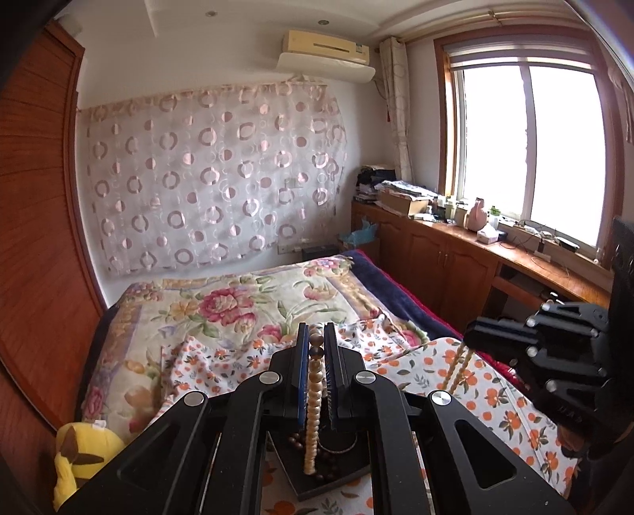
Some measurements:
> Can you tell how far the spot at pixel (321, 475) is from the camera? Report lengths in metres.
0.24 m
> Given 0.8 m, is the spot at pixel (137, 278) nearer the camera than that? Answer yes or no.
no
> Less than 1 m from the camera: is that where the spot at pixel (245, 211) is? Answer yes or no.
no
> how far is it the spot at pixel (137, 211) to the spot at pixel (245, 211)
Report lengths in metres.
0.93 m
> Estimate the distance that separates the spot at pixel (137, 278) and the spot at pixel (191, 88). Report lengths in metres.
1.65 m
